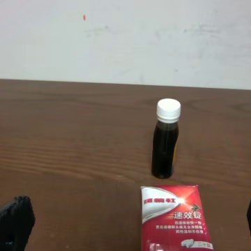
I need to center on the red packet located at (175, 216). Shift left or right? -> Right.
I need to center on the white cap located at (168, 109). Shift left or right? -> Right.
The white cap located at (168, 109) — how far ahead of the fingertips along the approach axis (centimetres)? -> Roughly 18.6 cm.
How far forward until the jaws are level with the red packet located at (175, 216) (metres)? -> Roughly 0.100 m.
